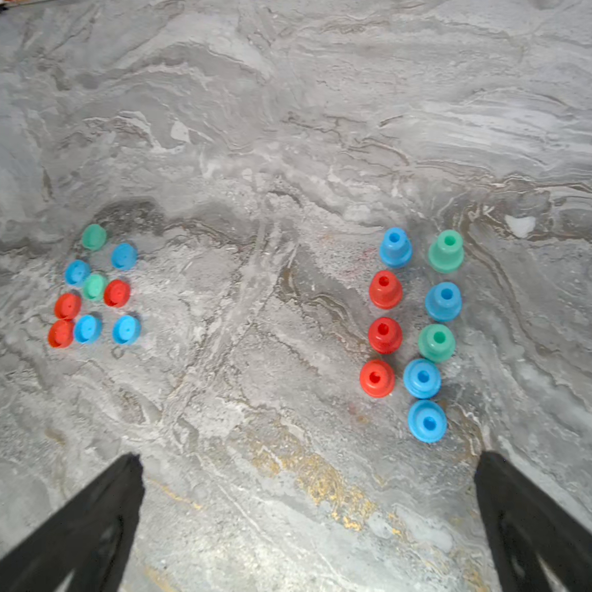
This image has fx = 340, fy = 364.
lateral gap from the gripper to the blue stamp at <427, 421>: Right by 2.9 inches.
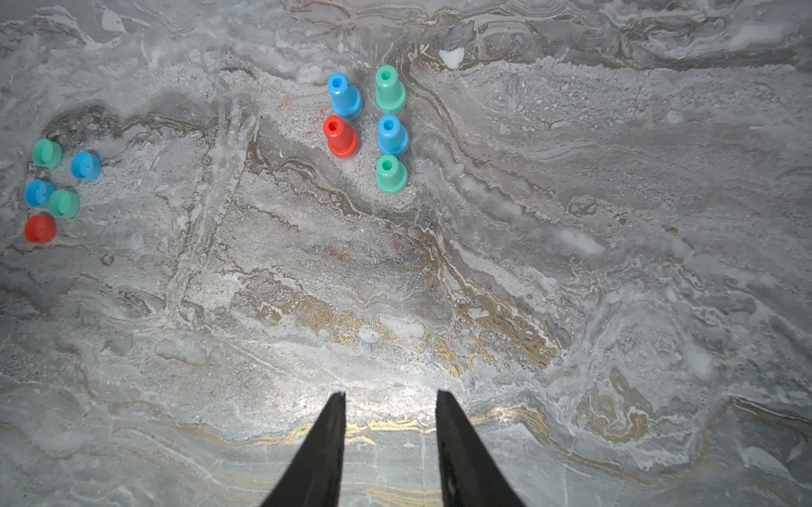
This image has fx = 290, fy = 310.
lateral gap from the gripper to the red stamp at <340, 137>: Left by 1.7 inches.
